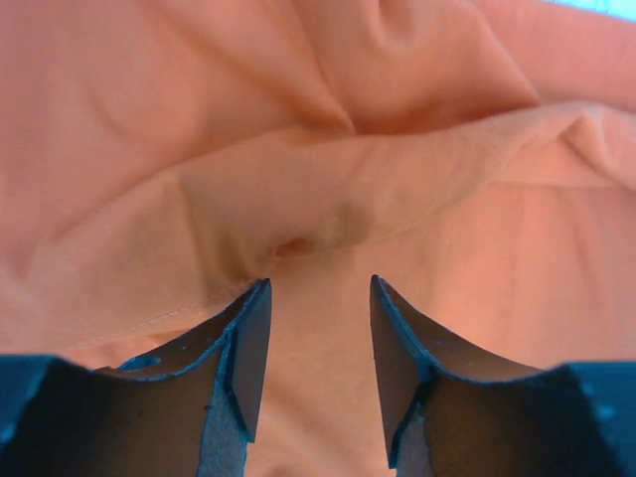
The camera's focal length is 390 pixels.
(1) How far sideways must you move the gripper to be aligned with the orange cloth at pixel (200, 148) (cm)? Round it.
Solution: 4 centimetres left
